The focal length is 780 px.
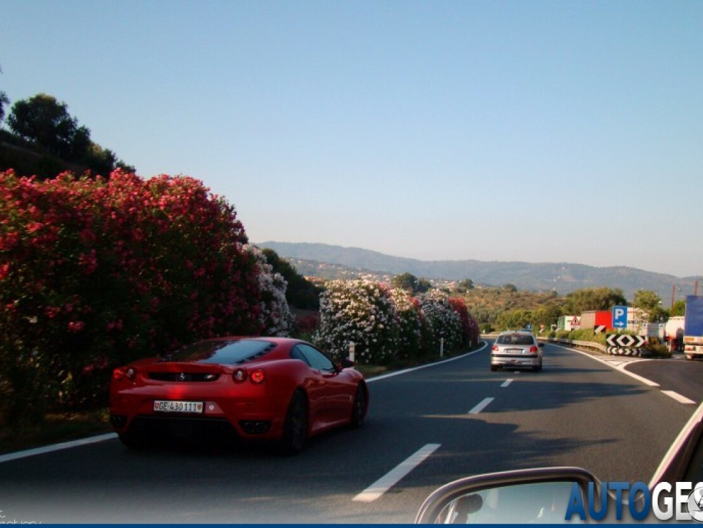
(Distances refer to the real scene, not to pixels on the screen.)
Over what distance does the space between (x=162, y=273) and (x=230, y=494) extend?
773 centimetres

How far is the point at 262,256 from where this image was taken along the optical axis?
18.4 metres

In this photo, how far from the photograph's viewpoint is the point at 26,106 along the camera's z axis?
243 feet

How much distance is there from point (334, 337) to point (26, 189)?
18.0 m

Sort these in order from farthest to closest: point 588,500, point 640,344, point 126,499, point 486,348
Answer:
point 486,348
point 640,344
point 126,499
point 588,500

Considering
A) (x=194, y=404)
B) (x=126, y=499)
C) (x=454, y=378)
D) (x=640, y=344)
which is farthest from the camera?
(x=640, y=344)

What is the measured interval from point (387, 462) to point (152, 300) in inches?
206

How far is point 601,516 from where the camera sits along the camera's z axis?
2.31 metres

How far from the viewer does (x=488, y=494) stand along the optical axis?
263 centimetres

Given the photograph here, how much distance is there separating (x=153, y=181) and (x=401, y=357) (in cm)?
1954

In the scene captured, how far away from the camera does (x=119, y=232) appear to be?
12.0 meters

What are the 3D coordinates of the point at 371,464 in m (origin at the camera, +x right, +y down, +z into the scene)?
(0.21, 2.08, 8.09)

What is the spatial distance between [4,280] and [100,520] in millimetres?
5768

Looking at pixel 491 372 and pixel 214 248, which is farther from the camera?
pixel 491 372

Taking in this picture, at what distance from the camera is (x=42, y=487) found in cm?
651

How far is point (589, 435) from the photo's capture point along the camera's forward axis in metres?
10.3

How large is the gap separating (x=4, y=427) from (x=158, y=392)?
2.58 meters

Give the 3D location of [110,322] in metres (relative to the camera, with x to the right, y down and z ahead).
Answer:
(-3.35, 0.81, 10.90)

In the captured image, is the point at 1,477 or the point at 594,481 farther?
the point at 1,477

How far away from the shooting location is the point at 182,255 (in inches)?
546

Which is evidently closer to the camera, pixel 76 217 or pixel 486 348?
pixel 76 217

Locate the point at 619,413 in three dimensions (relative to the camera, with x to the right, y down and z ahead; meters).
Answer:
(4.52, 2.51, 12.98)

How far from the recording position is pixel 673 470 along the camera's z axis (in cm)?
232
